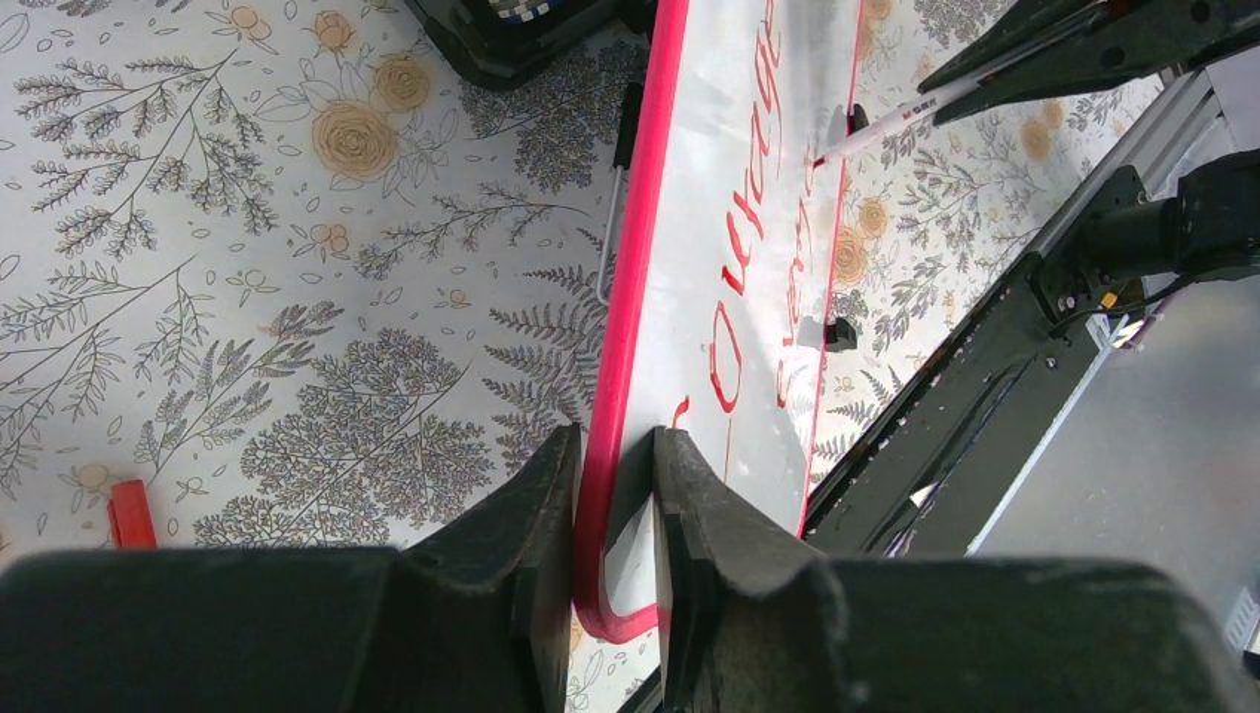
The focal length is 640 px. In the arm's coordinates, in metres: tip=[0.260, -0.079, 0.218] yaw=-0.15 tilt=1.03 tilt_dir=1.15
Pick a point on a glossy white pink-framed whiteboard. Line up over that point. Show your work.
Glossy white pink-framed whiteboard: at (710, 364)
Spot straight below the gripper: (623, 443)
Offset right in the picture ~ 0.035 m
Offset up in the picture ~ 0.021 m
Picture right, in the arm's axes = (cos(yaw), sin(yaw)) = (cos(-0.15), sin(-0.15)) = (0.989, -0.149)
Picture up, in the arm's axes = (-sin(yaw), cos(yaw)) = (0.149, 0.989)
Move = offset right * picture right + offset up * picture up = 0.035 * (0.989, -0.149) + 0.021 * (0.149, 0.989) = (0.038, 0.016) m
Target = tip + move = (0.260, -0.079) + (0.038, 0.016) = (0.298, -0.063) m
Distance to move = sqrt(0.038**2 + 0.016**2) = 0.041 m
Lined up already (within 0.02 m)? 0.041 >= 0.02, so no
